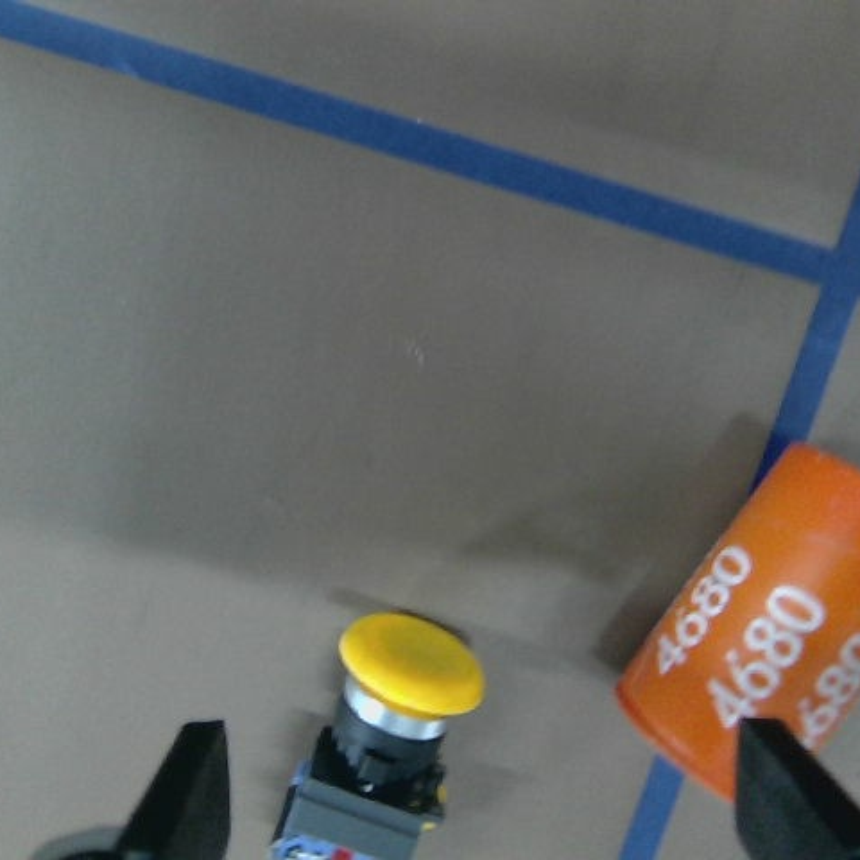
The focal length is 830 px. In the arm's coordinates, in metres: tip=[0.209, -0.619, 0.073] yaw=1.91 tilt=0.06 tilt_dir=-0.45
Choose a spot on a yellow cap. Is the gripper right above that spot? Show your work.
Yellow cap: pixel (407, 662)
Going straight down, the gripper lands at: (477, 603)
Offset right in the image ≈ -0.019 m
Offset up in the image ≈ -0.005 m
Image right, in the arm's axes = (cos(yaw), sin(yaw)) = (cos(1.91), sin(1.91)) = (-0.333, 0.943)
Image up, in the arm's axes = (-sin(yaw), cos(yaw)) = (-0.943, -0.333)
Move = offset right · image right + offset up · image up = -0.019 · (-0.333, 0.943) + (-0.005) · (-0.943, -0.333) = (0.011, -0.016) m
Target = tip + move = (0.209, -0.619) + (0.011, -0.016) = (0.220, -0.635) m
Length of the move = √(0.011² + (-0.016)²) = 0.019 m
Lined up (within 0.02 m)? 0.019 < 0.02, so yes
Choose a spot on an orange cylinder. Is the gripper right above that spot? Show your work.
Orange cylinder: pixel (830, 565)
Going straight down, the gripper lands at: (477, 603)
Offset right in the image ≈ 0.076 m
Offset up in the image ≈ 0.024 m
Image right, in the arm's axes = (cos(yaw), sin(yaw)) = (cos(1.91), sin(1.91)) = (-0.333, 0.943)
Image up, in the arm's axes = (-sin(yaw), cos(yaw)) = (-0.943, -0.333)
Move = offset right · image right + offset up · image up = 0.076 · (-0.333, 0.943) + 0.024 · (-0.943, -0.333) = (-0.048, 0.064) m
Target = tip + move = (0.209, -0.619) + (-0.048, 0.064) = (0.161, -0.555) m
Length of the move = √((-0.048)² + 0.064²) = 0.080 m
Lined up (within 0.02 m)? 0.080 ≥ 0.02, so no
